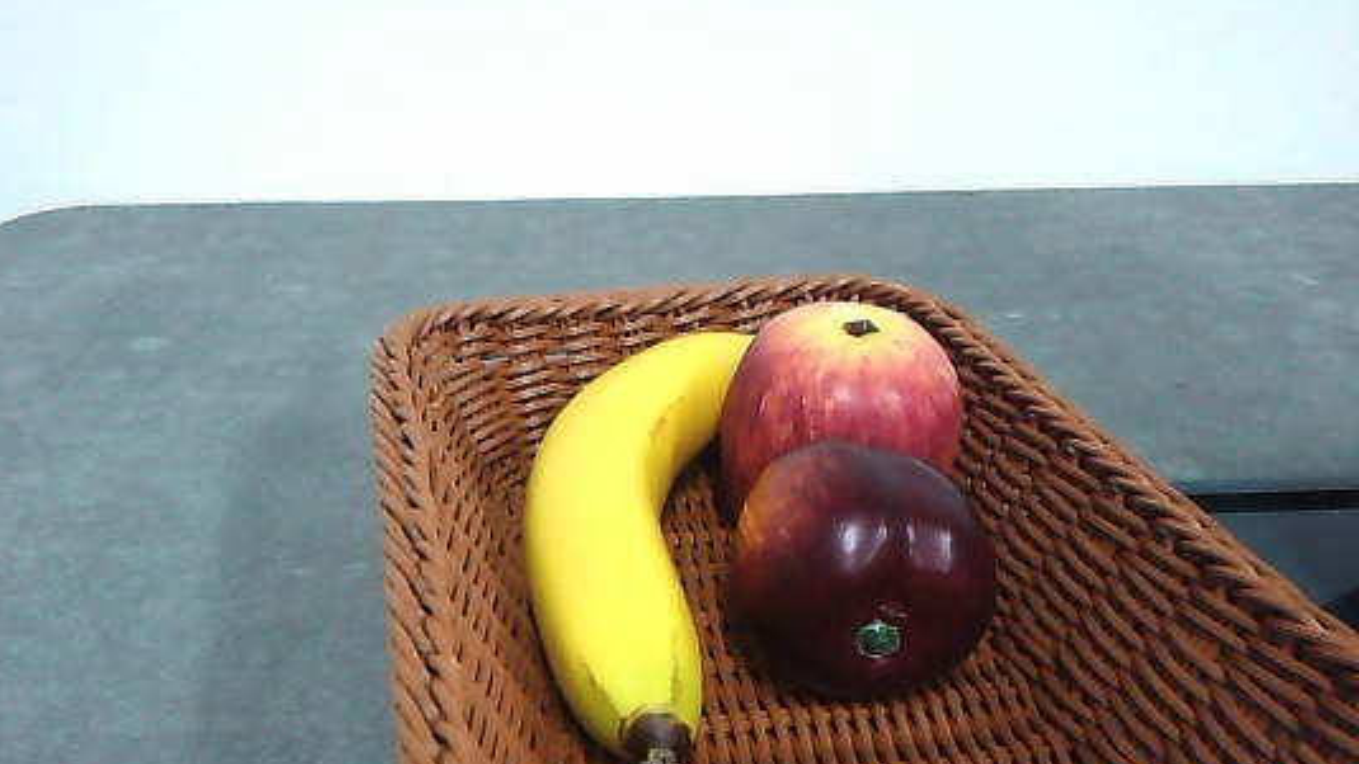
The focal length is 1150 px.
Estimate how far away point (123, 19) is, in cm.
61.5
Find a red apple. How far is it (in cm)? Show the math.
Position in the image: (844, 387)
Edges: (725, 410), (956, 376)
Apparent size = √((956 − 725)² + (410 − 376)²) = 233 px
Physical size ≈ 6.5 cm
Depth = focal length × physical size / apparent size = 1150 × 6.5 / 233 = 32.1 cm
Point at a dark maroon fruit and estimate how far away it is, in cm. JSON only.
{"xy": [864, 572], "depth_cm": 26.9}
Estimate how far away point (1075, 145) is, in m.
0.692
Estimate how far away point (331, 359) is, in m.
0.498
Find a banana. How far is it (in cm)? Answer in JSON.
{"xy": [610, 567], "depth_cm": 28.2}
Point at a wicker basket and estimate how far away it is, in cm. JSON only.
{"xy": [1157, 694], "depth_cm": 26.4}
